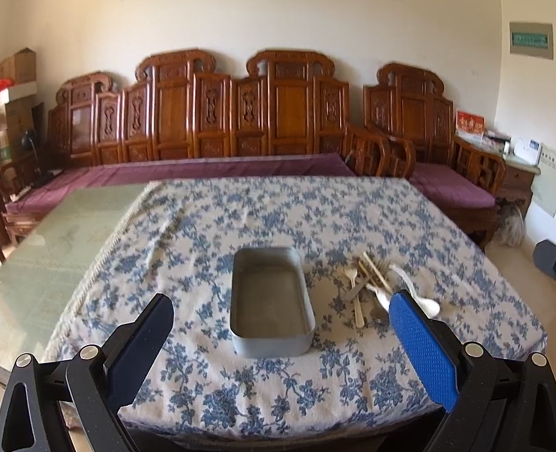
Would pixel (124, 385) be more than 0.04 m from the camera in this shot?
yes
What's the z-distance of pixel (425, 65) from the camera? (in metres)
~1.395 m
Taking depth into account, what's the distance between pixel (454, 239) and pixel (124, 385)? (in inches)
~30.8 in
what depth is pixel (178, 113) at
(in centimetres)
~143.0 cm
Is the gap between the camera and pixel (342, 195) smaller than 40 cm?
no
